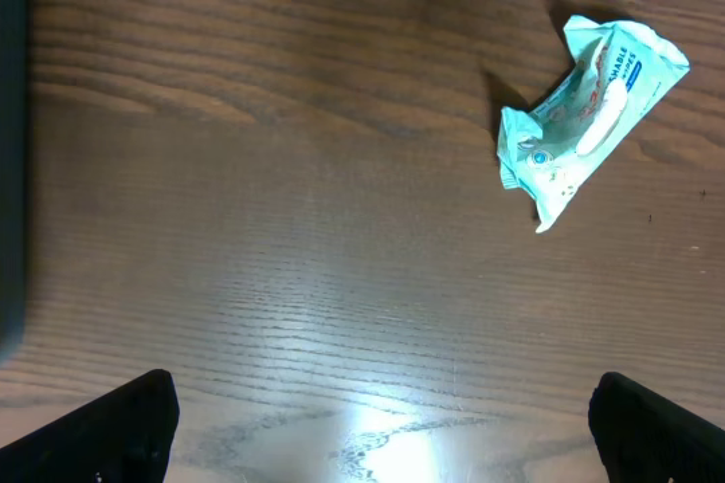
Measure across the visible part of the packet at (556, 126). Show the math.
Physical span: about 11.3 cm
Edges: (504, 186), (645, 26)
Span in the image = sqrt((645 - 504)^2 + (186 - 26)^2) = 213 px
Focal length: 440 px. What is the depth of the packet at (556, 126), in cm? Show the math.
Distance from the camera = focal length * physical span / span in the image = 440 * 11.3 / 213 = 23.3 cm
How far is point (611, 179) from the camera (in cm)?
27.8
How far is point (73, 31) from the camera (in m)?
0.255
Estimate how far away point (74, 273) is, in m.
0.272
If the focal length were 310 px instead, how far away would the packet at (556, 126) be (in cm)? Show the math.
Distance from the camera = focal length * physical span / span in the image = 310 * 11.3 / 213 = 16.4 cm
